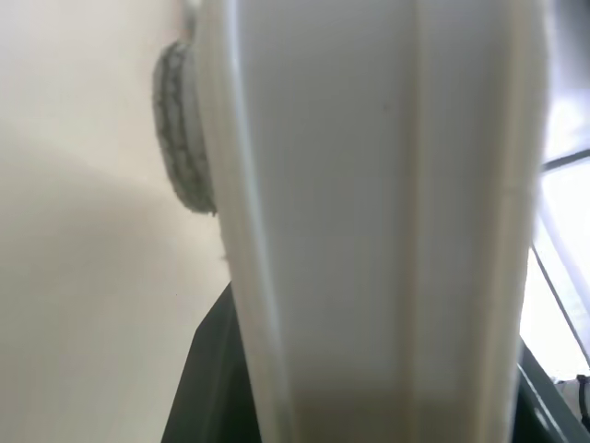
How far does the spot at pixel (184, 376) lie from the point of view of this shot? Tell me briefly. Answer: It's about 2.5 in away.
Is the spot at pixel (185, 376) less than 1.1 in from the camera? Yes or no? Answer: no
If I'm looking through this camera, how far away is the spot at pixel (532, 72)? Tell me briefly. Answer: About 2.0 in from the camera.
Guess how far the spot at pixel (496, 214) is from the lens. Tell me briefly. Answer: Approximately 2.2 in.
How much is the distance from the spot at pixel (496, 214) to the spot at pixel (514, 63)? Tell me briefly. Answer: About 0.9 in, straight-line.
I want to know how far the spot at pixel (514, 63) is from the camera. Tell me briefly. Answer: The depth is 2.0 in.
